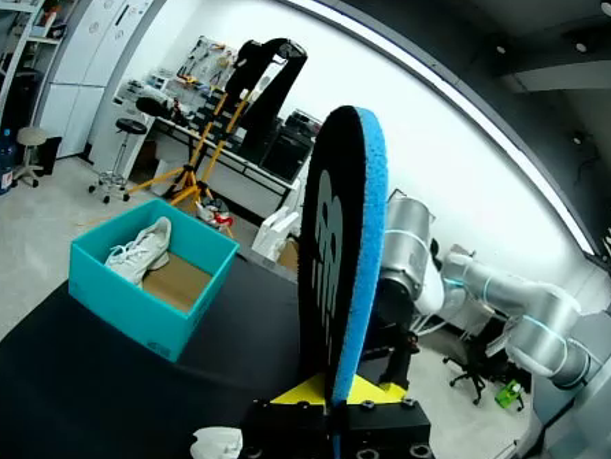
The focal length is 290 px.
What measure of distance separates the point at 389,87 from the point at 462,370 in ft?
11.223

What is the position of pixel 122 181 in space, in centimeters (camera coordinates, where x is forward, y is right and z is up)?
(241.3, -180.0, 51.3)

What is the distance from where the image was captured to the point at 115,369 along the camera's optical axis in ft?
1.346

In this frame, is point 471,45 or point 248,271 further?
point 471,45

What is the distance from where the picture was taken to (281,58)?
2109 mm

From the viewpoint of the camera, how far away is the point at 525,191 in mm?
3039

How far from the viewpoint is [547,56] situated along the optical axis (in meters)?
1.480

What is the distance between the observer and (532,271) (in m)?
3.300

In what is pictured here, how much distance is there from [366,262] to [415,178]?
3317 millimetres

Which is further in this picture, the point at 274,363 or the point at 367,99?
the point at 367,99

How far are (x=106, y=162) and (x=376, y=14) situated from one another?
3.139m

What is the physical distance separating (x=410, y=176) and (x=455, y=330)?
8.081 feet

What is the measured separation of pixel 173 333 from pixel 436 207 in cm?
326.7

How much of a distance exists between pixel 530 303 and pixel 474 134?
3.202 m

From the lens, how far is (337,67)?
2826 mm

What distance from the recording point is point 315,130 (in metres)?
2.723

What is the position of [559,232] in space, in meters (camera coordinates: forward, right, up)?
(3.136, 3.803, 0.088)

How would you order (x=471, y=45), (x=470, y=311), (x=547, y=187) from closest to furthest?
(x=471, y=45), (x=547, y=187), (x=470, y=311)

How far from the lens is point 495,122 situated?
247.0cm

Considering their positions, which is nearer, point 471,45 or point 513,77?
point 513,77

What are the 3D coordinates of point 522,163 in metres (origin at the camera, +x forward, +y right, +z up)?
(2.664, 2.516, 0.869)

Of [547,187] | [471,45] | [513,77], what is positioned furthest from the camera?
[547,187]

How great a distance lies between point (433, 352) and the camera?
2884 millimetres
